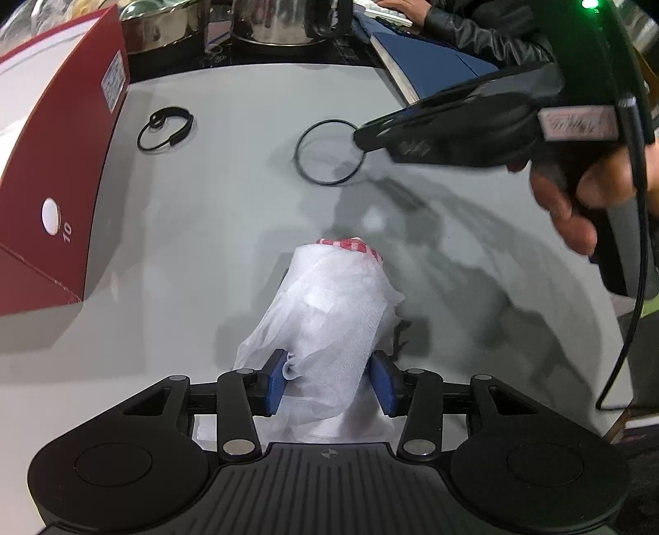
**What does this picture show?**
A black gripper with blue-lined jaws reaches around a bundled thin white bag on a pale tabletop, with a red box file on the left and a hand holding a black device on the right.

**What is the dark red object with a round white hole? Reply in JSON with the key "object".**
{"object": "box file"}

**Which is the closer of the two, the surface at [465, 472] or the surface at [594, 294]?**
The surface at [465, 472].

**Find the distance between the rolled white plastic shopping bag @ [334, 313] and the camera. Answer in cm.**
About 14.9 cm.

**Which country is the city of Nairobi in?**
Nairobi is in Kenya.

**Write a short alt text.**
Gripper around a white bundle on a table

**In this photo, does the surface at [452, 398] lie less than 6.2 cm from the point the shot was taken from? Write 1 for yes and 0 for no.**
0

